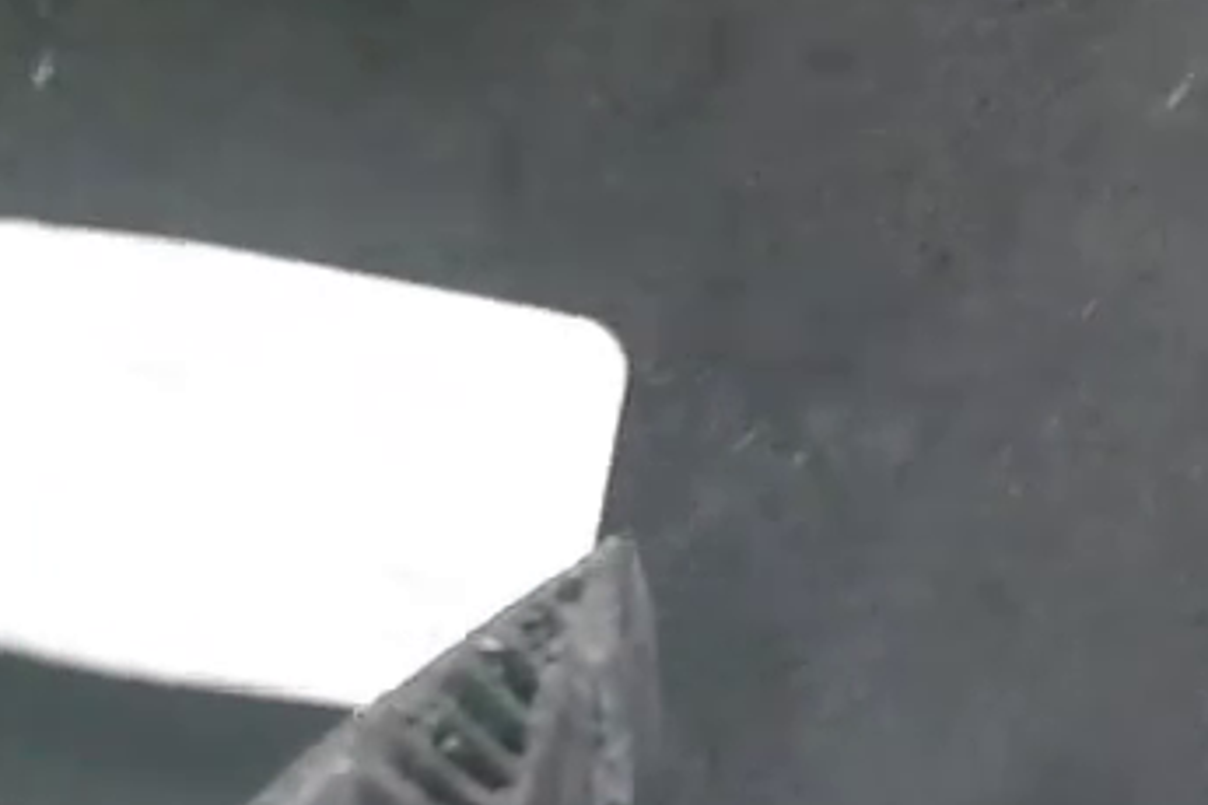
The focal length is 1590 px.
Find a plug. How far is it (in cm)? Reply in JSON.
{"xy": [225, 463], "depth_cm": 12.6}
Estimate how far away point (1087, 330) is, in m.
0.152
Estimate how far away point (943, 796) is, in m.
0.148
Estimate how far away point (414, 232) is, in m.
0.136
